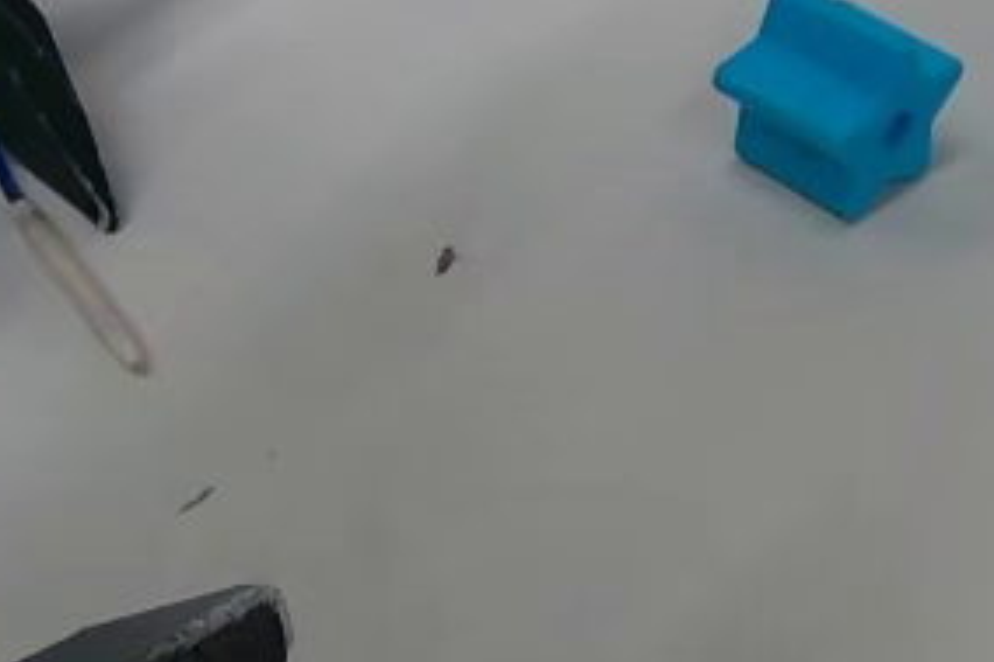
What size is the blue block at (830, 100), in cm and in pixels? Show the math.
Actual span ~ 3.9 cm
Opposite edges: (741, 52), (932, 156)
Apparent span = sqrt((932 - 741)**2 + (156 - 52)**2) = 217 px
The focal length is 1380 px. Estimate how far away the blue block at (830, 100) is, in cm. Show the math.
Depth = focal length * actual span / apparent span = 1380 * 3.9 / 217 = 24.8 cm
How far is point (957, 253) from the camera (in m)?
0.236
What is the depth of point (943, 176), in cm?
24.9
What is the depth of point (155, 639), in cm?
8.4
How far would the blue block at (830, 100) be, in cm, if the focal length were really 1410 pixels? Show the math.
Depth = focal length * actual span / apparent span = 1410 * 3.9 / 217 = 25.3 cm
